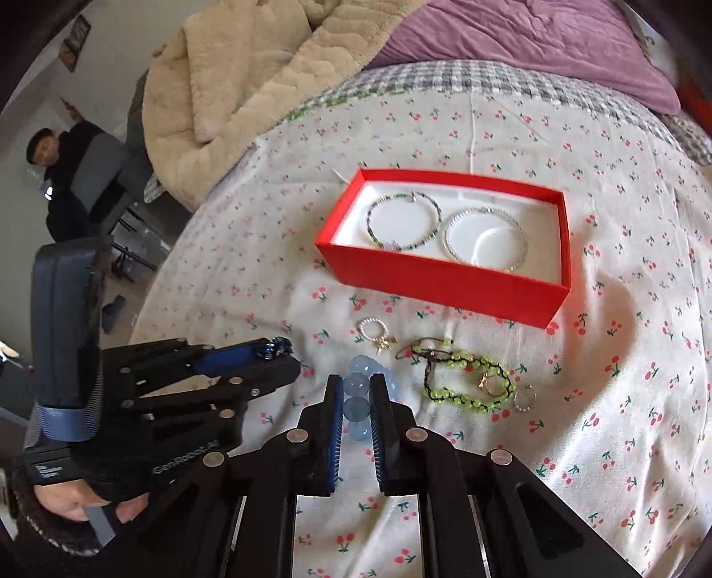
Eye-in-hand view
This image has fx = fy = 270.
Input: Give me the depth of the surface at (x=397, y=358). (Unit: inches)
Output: approx. 7.8 inches
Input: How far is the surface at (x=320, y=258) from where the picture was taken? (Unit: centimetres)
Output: approx. 25.2 centimetres
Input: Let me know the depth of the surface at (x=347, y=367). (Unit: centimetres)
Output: approx. 20.8 centimetres
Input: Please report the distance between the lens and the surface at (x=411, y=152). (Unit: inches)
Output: approx. 10.7 inches
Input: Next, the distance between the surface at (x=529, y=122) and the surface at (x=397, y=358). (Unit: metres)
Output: approx. 0.344 metres
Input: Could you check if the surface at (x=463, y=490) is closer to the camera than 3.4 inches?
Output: yep
